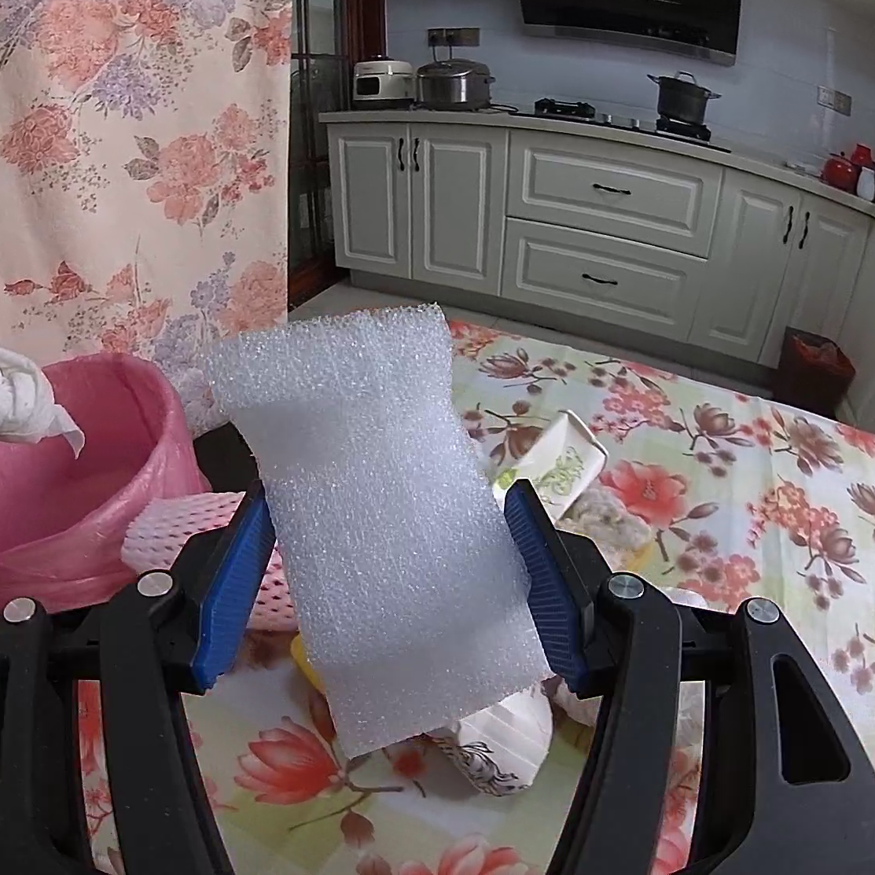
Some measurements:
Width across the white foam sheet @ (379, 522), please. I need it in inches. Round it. Approx. 2 inches
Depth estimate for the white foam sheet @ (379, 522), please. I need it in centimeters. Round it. Approx. 10 centimeters
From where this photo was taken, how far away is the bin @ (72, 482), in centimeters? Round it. Approx. 41 centimeters
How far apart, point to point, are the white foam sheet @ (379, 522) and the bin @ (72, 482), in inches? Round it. Approx. 18 inches
